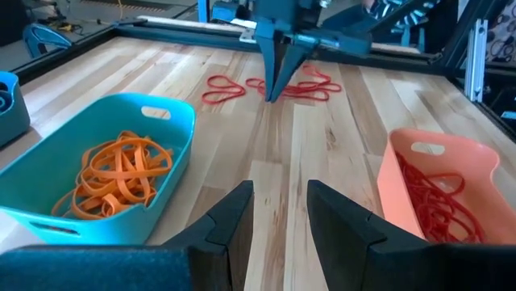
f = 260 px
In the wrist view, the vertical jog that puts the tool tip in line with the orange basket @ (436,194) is 80 mm down.
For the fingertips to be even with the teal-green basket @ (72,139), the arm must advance 126 mm.
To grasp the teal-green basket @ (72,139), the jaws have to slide left.
